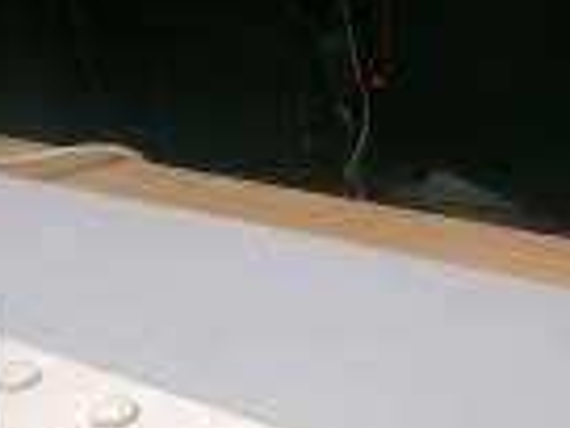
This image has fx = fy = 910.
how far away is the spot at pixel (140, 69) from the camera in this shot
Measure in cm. Roughly 171.3 cm.
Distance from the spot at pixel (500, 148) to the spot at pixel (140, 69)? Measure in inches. 34.6 in or so.
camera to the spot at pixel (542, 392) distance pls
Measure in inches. Around 13.2 in.
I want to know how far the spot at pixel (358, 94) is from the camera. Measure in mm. 2222 mm.
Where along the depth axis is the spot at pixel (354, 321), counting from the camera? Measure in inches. The spot at pixel (354, 321) sits about 15.5 in away.
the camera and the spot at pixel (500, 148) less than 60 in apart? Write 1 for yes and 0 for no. 0
